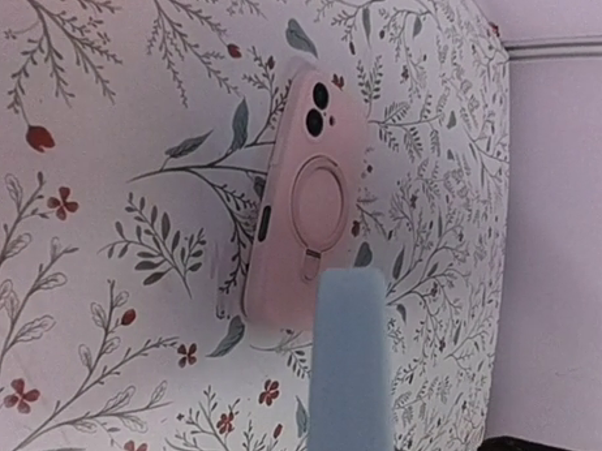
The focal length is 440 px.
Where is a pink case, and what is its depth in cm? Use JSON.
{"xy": [309, 203], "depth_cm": 25.1}
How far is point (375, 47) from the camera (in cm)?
32.3
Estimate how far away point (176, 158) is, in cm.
18.7
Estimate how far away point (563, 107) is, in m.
0.687
